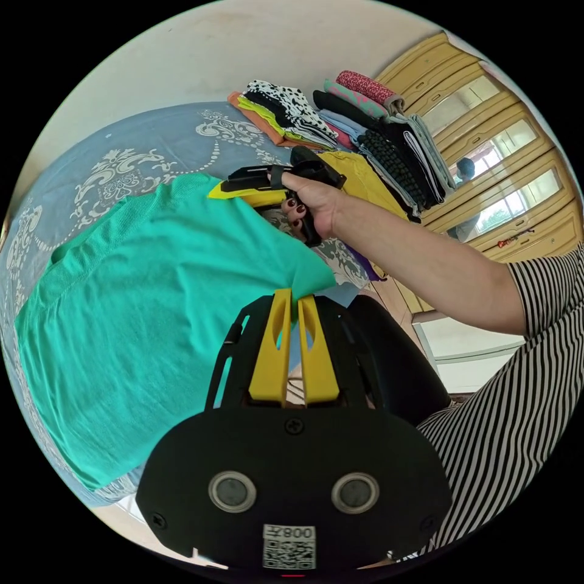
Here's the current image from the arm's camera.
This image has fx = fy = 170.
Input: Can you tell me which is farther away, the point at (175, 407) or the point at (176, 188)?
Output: the point at (176, 188)
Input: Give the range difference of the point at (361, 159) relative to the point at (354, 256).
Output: 103 mm
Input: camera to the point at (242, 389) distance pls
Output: 63 mm
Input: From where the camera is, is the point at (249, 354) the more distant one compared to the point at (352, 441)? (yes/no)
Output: yes
